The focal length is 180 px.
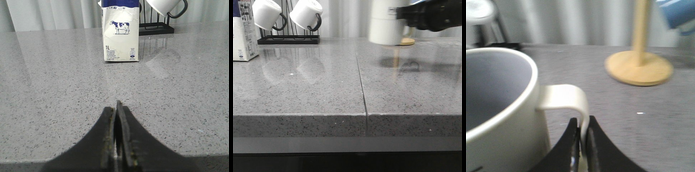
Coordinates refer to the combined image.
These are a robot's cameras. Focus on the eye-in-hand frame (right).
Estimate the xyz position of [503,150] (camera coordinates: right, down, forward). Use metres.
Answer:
(-0.030, 0.027, 0.070)

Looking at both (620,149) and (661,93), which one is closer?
(620,149)

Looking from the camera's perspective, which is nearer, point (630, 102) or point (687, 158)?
point (687, 158)

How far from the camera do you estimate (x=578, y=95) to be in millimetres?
93

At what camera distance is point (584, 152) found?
0.105 meters

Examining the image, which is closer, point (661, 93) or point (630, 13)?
point (661, 93)

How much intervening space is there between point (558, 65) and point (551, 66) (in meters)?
0.017

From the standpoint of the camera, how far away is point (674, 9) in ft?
0.901

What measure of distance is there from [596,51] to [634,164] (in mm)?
424

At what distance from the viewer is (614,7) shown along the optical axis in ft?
1.527

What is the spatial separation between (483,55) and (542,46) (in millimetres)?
434

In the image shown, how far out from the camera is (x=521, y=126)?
75 millimetres

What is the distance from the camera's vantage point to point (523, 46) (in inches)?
21.10

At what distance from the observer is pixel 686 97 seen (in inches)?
11.73

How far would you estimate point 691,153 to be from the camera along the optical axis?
0.213 m

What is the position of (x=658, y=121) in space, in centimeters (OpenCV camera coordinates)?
(11.4, 5.8, 25.7)

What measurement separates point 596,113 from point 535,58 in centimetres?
25.6

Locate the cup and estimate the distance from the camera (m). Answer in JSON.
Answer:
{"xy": [502, 118], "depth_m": 0.064}
